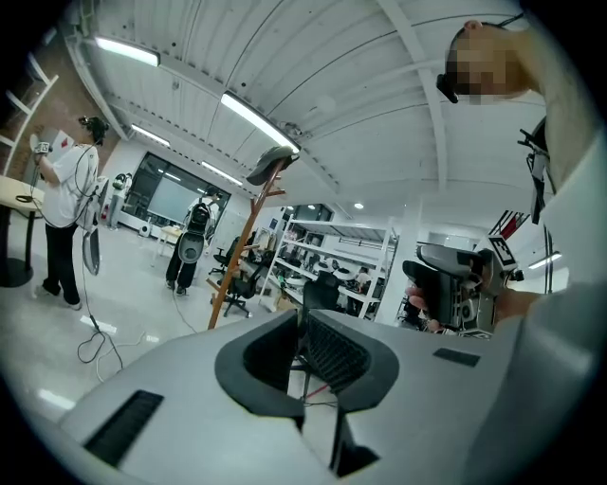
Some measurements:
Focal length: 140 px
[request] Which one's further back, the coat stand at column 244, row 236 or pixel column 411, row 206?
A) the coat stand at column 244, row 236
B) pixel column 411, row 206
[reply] B
